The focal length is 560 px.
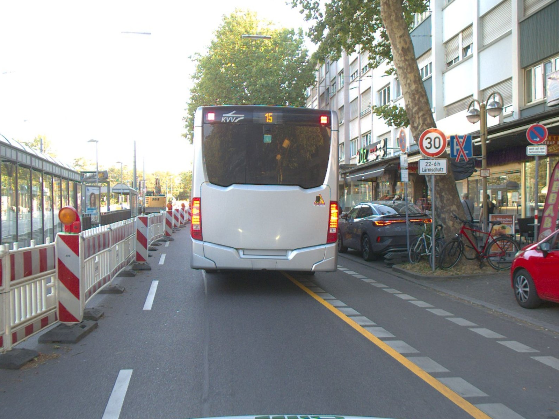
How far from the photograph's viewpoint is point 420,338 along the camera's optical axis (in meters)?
6.71

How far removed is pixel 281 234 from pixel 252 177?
1.00 metres

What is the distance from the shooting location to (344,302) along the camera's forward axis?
30.1 ft

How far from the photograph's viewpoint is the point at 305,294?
10.0 meters

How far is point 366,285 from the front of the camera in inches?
440

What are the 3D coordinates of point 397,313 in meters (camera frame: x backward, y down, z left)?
(-8.31, 1.45, -1.72)

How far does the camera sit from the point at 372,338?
6707 millimetres

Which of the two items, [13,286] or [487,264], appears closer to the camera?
[13,286]

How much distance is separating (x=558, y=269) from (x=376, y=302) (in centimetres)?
270

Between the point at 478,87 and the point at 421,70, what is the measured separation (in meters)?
11.3

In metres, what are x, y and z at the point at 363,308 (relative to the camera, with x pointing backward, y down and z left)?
(-8.61, 1.44, -1.28)

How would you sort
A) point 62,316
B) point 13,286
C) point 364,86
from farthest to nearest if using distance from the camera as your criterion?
point 364,86
point 62,316
point 13,286

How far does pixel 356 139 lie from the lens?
42.8 meters

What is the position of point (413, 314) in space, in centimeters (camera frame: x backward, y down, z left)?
(-821, 144, -195)

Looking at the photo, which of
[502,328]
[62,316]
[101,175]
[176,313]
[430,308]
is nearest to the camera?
[62,316]

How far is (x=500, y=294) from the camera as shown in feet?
32.0

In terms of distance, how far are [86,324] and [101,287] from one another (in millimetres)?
2168

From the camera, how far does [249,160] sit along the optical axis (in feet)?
30.2

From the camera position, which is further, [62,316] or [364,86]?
[364,86]

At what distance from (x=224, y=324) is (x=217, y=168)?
9.04 feet

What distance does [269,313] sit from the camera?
8201mm

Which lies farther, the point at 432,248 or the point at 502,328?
the point at 432,248

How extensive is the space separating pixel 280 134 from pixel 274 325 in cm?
324
